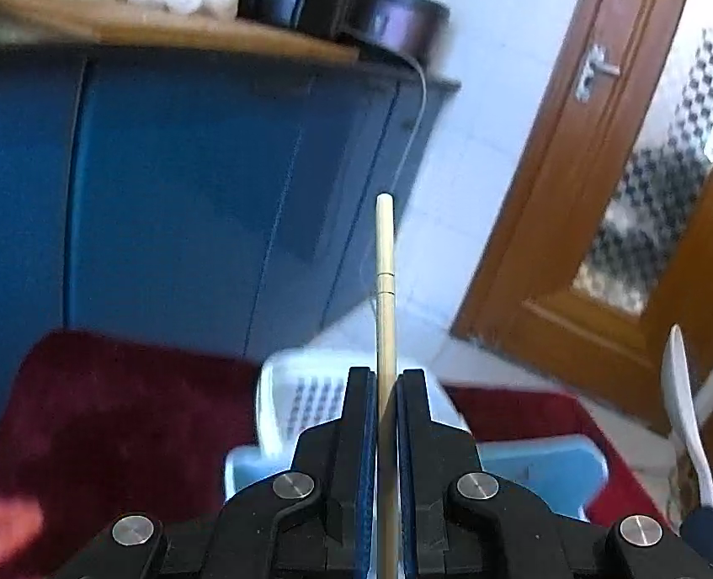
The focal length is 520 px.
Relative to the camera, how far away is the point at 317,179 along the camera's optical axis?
104.1 centimetres

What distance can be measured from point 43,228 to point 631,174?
4.756 feet

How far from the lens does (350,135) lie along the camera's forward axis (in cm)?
107.5

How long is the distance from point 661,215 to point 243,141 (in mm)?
1220

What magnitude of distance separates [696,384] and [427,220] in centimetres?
105.7

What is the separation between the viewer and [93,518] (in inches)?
10.89

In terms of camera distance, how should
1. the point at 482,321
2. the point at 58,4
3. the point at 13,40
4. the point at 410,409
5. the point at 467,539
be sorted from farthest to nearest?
the point at 482,321 > the point at 58,4 > the point at 13,40 > the point at 410,409 > the point at 467,539

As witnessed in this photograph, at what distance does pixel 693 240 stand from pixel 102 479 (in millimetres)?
1558

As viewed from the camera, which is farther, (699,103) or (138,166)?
(699,103)

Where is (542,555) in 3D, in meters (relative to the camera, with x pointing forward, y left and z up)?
(0.064, -0.026, -0.039)

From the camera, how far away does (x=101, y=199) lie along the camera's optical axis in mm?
567

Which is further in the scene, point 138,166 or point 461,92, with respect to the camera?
point 461,92

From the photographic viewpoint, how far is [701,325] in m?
1.357

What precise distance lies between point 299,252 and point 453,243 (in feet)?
2.243

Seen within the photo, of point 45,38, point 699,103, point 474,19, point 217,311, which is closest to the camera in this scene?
point 45,38

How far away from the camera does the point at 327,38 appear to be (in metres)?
1.080

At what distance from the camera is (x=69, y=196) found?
52.5 centimetres

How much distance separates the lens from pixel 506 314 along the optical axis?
1.644 m

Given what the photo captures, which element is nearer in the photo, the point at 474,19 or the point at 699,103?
the point at 699,103

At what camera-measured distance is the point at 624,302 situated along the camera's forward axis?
1.483m

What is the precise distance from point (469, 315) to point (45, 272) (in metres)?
1.384

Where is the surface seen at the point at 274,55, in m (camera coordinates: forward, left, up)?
(0.696, 0.124, 0.336)

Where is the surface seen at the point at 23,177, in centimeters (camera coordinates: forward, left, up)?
(45.0, 34.7, 10.8)
